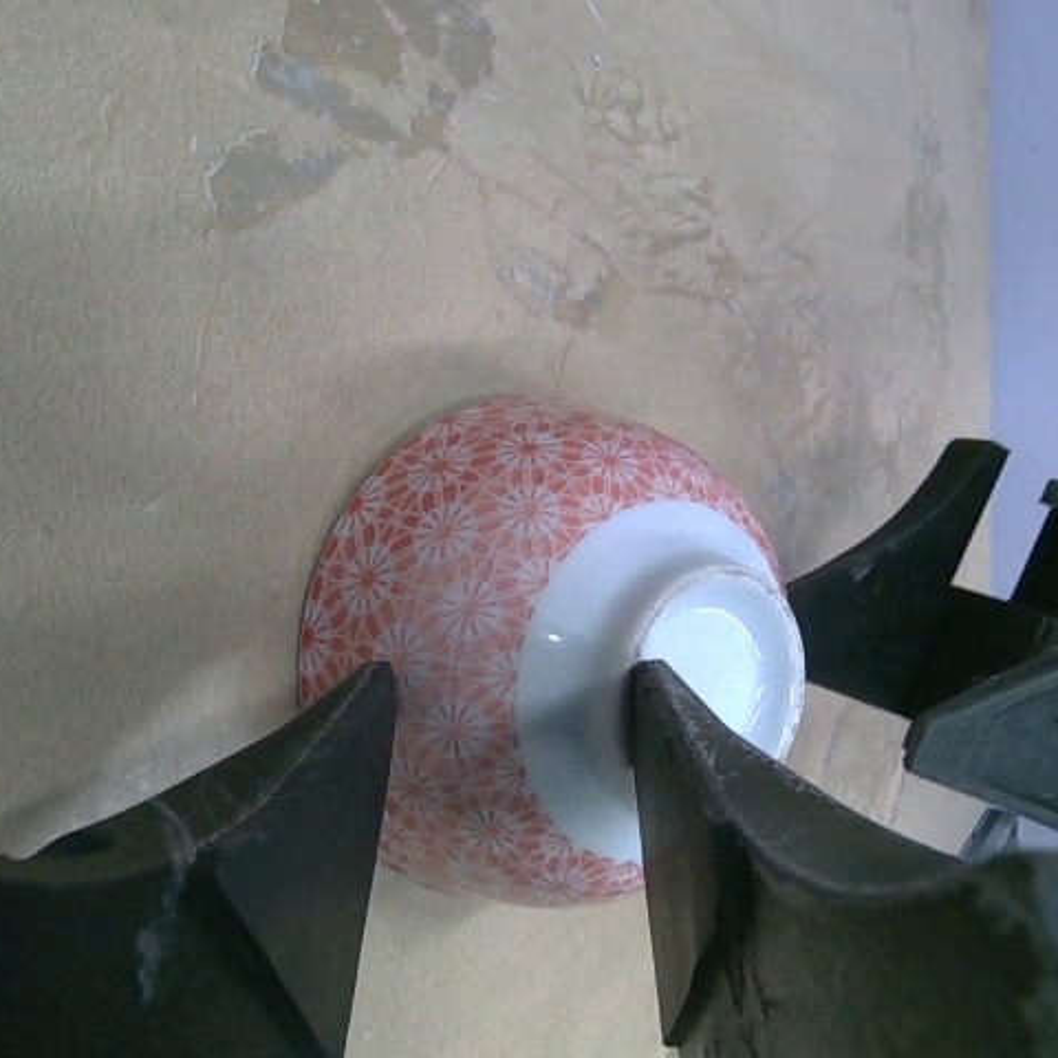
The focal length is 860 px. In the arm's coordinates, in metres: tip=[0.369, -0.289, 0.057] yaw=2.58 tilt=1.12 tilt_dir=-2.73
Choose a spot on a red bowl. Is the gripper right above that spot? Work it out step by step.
Red bowl: at (483, 552)
Where the gripper would land: (512, 680)
Gap right in the image ~ -0.002 m
Gap up in the image ~ 0.021 m
Image right, in the arm's axes = (cos(yaw), sin(yaw)) = (cos(2.58), sin(2.58)) = (-0.846, 0.533)
Image up, in the arm's axes = (-sin(yaw), cos(yaw)) = (-0.533, -0.846)
Move = gap right * image right + gap up * image up = -0.002 * (-0.846, 0.533) + 0.021 * (-0.533, -0.846) = (-0.010, -0.019) m
New position = tip + move = (0.369, -0.289) + (-0.010, -0.019) = (0.359, -0.308) m
Length of the move = sqrt((-0.010)**2 + (-0.019)**2) = 0.021 m
Lined up (within 0.02 m)? 0.021 >= 0.02, so no
